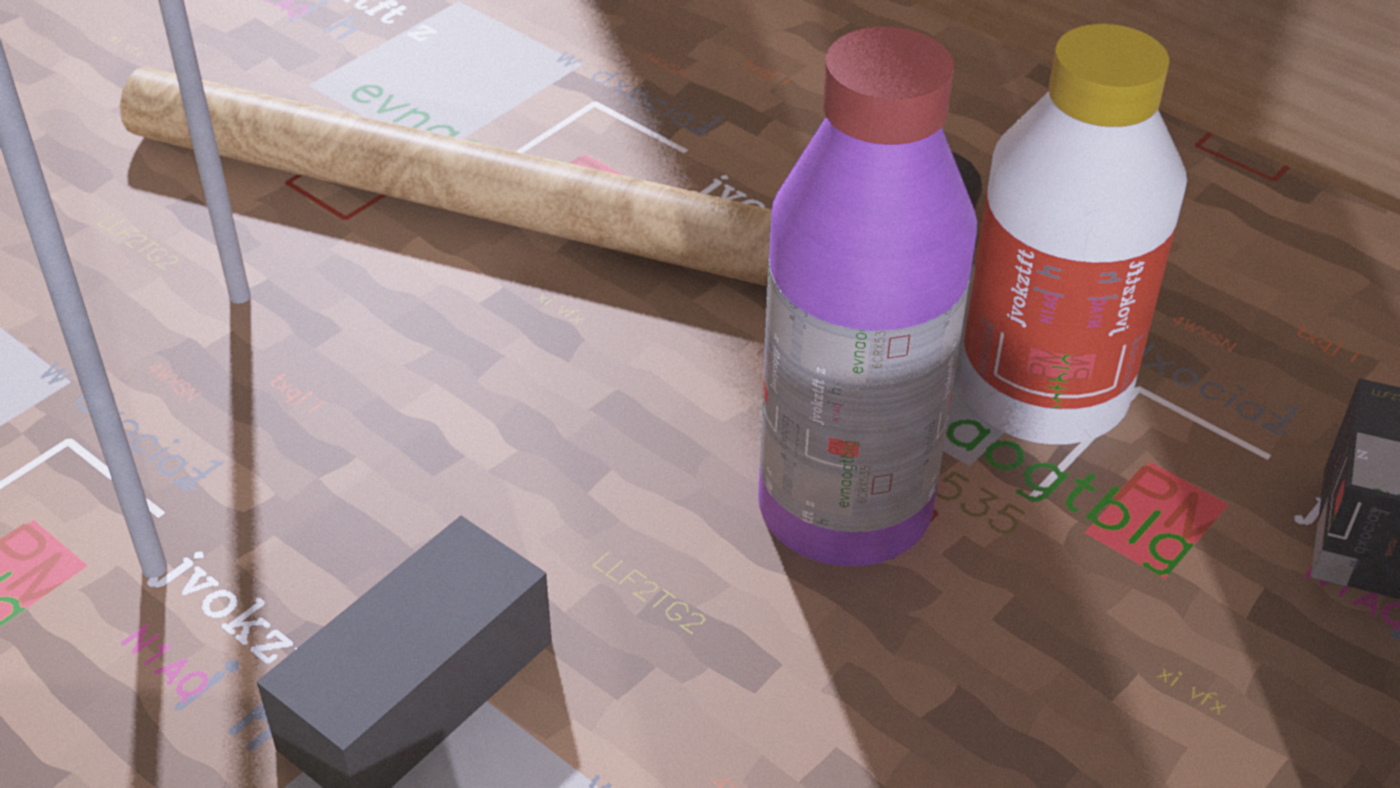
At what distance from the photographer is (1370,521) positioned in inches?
18.74

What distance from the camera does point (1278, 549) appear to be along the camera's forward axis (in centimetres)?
50.5

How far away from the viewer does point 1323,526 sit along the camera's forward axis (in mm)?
497

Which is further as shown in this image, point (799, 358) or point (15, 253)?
point (15, 253)

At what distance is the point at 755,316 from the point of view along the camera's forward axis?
57.5 centimetres

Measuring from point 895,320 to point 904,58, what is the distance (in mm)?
65

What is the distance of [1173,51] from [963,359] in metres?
0.23

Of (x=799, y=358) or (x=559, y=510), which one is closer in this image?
(x=799, y=358)

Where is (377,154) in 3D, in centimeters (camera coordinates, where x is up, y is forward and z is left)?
(8.2, 60.0, 11.1)

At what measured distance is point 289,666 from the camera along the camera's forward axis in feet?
1.43

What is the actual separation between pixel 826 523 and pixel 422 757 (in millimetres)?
127

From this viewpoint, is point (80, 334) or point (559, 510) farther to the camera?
point (559, 510)

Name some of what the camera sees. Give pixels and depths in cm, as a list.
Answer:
- block [408, 660]: 43.8 cm

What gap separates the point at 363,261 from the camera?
1.946 ft

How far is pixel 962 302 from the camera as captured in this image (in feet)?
1.47

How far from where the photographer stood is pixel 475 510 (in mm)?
513

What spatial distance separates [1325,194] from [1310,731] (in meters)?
0.24

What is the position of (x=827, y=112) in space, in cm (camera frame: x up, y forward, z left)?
(6.7, 41.5, -3.0)
